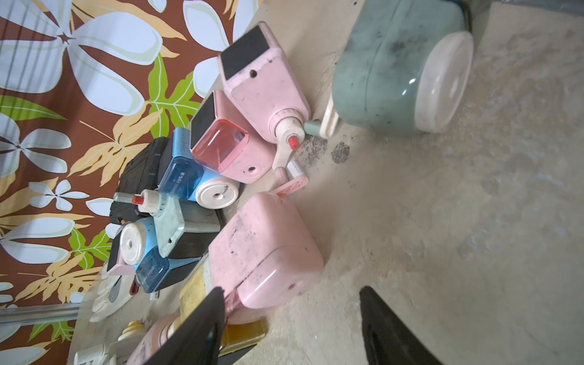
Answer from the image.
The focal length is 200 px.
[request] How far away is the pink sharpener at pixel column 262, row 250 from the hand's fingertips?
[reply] That's about 0.046 m.
